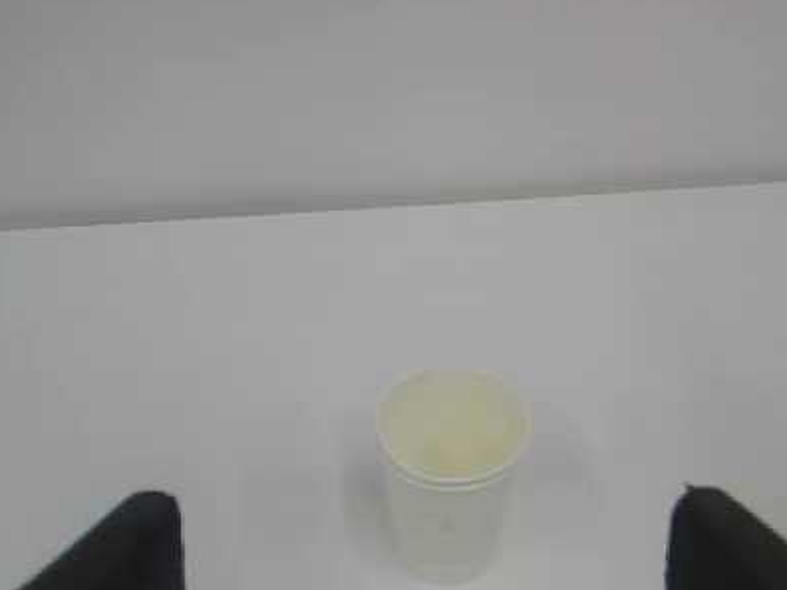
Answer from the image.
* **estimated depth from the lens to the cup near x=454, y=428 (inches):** 19.3
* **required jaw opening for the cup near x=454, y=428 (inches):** 2.1
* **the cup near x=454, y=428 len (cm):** 10.4
